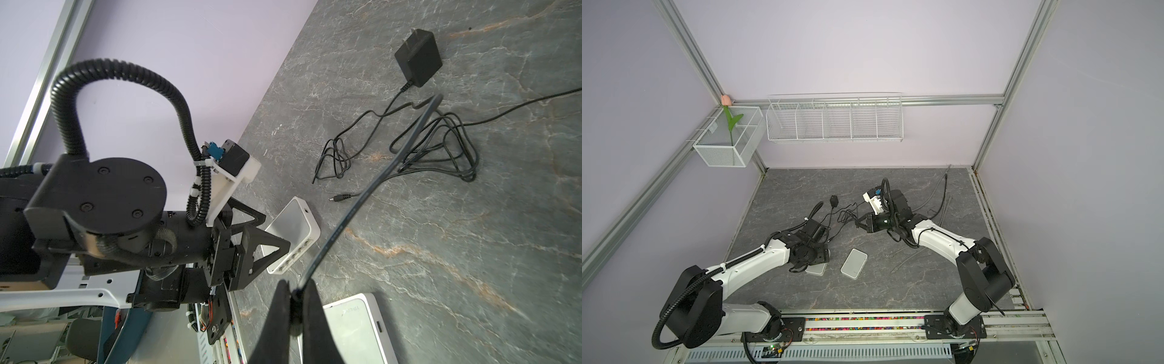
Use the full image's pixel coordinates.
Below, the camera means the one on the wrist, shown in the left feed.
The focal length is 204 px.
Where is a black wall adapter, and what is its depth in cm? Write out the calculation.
Location: (417, 58)
Edge pixels: (409, 35), (428, 80)
Span in pixels = sqrt((428 - 409)^2 + (80 - 35)^2) = 49 px
True span: about 5.6 cm
Depth = focal length * true span / span in pixels = 204 * 5.6 / 49 = 23.3 cm
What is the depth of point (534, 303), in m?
0.15
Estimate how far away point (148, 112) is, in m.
0.52
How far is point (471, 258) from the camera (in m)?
0.18
